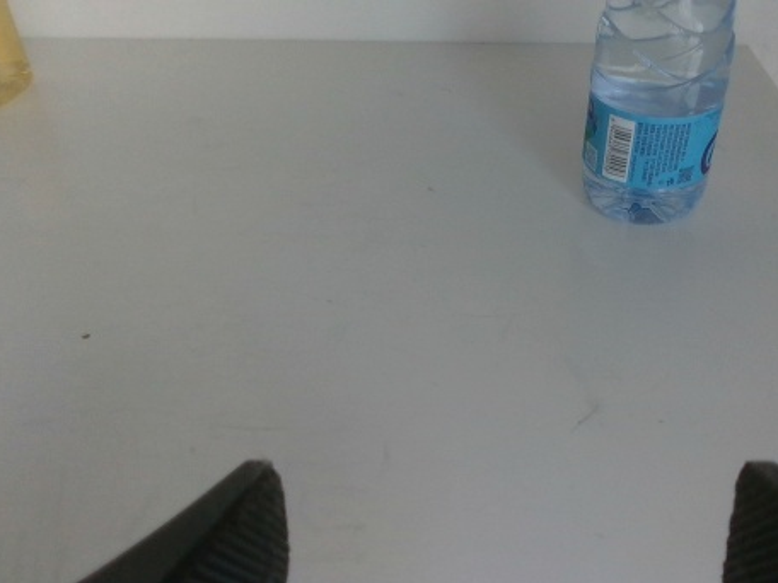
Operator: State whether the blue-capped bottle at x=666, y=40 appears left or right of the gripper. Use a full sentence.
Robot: Horizontally, the blue-capped bottle at x=666, y=40 is offset from the gripper to the right.
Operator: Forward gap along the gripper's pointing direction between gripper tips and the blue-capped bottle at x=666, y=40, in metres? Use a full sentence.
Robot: The gripper's remaining advance to be level with the blue-capped bottle at x=666, y=40 is 0.26 metres.
